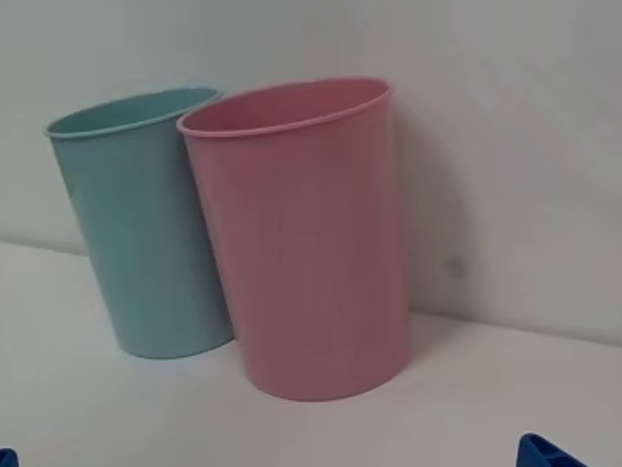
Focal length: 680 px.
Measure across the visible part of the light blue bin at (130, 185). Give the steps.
Real size ~ 26.4 cm
Edges: (129, 98), (172, 356)
Apparent size = sqrt((172 - 129)**2 + (356 - 98)**2) = 262 px
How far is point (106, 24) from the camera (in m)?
0.73
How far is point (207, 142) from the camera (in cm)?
46.3
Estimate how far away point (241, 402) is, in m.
0.55
